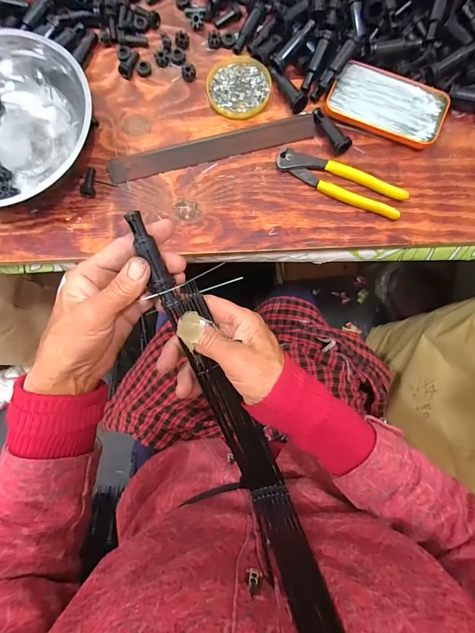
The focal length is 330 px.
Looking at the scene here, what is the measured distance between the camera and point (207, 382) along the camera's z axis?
306 millimetres

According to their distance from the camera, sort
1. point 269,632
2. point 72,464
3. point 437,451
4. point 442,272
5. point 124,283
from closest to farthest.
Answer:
point 269,632 → point 124,283 → point 72,464 → point 437,451 → point 442,272

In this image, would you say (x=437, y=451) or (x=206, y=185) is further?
(x=437, y=451)

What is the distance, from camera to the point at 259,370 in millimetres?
264

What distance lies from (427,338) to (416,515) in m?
0.583

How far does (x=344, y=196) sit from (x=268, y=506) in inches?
14.56

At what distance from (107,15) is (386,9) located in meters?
0.365

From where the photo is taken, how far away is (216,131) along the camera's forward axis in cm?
43.7

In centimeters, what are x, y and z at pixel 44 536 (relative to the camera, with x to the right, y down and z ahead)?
(-16.4, 18.7, 28.3)

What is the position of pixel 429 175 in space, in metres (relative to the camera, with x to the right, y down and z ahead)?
(0.247, -0.181, 0.426)

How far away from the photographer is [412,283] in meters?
1.142

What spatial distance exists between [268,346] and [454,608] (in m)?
0.190

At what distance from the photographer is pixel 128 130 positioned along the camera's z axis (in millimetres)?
446

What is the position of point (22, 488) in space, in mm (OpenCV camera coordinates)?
(-175, 140, 270)

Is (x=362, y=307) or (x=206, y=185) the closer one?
(x=206, y=185)

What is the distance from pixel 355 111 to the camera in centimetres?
43.1

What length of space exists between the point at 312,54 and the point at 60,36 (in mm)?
343

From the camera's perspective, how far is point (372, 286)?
45.52 inches

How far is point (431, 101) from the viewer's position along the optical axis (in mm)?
426

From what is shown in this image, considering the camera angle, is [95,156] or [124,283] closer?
[124,283]

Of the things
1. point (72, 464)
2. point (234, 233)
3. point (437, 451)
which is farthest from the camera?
point (437, 451)

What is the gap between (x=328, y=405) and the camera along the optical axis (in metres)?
0.280
